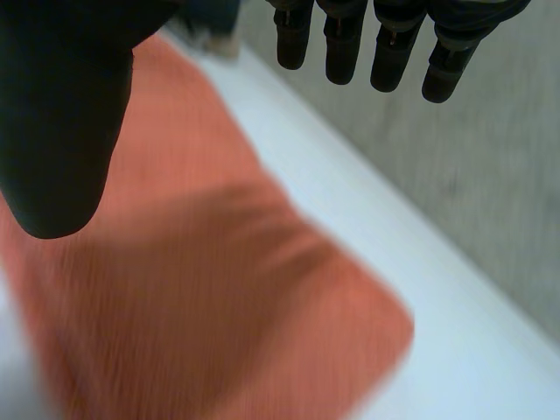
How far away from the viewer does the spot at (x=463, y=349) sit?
Around 0.337 m

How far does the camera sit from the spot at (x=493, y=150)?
Around 0.566 m

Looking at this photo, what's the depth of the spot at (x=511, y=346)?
Around 0.431 m

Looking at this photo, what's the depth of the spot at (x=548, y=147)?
Around 0.525 m

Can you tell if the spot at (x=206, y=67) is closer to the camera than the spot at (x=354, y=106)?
Yes

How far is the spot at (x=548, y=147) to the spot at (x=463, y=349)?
Around 0.380 m

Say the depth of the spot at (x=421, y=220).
Around 0.625 m

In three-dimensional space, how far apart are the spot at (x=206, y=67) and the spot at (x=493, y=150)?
Around 0.477 m

